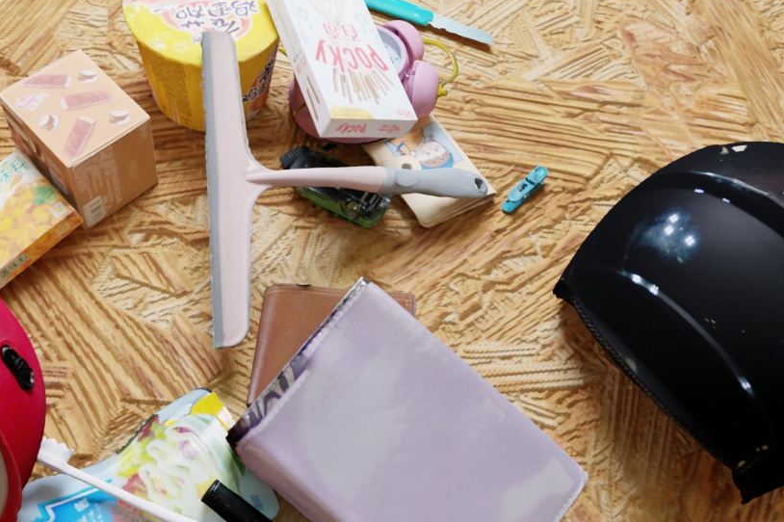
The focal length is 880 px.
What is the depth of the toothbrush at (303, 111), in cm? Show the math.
Edges: (289, 88), (422, 125)
Actual size across the view ≈ 12.7 cm
Size in pixels = √((422 − 289)² + (125 − 88)²) = 138 px
Distance from the camera = focal length × actual size ÷ size in pixels = 880 × 12.7 ÷ 138 = 81.0 cm
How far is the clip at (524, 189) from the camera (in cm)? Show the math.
Edges: (502, 210), (547, 168)
Actual size across the view ≈ 5.5 cm
Size in pixels = √((547 − 502)² + (210 − 168)²) = 62 px
Distance from the camera = focal length × actual size ÷ size in pixels = 880 × 5.5 ÷ 62 = 78.1 cm
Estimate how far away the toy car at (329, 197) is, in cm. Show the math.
Edges: (284, 154), (381, 219)
Actual size across the view ≈ 10.0 cm
Size in pixels = √((381 − 284)² + (219 − 154)²) = 117 px
Distance from the camera = focal length × actual size ÷ size in pixels = 880 × 10.0 ÷ 117 = 75.2 cm
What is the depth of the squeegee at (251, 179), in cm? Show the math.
Edges: (221, 31), (221, 348)
Actual size across the view ≈ 25.2 cm
Size in pixels = 348 − 31 = 317 px
Distance from the camera = focal length × actual size ÷ size in pixels = 880 × 25.2 ÷ 317 = 70.0 cm
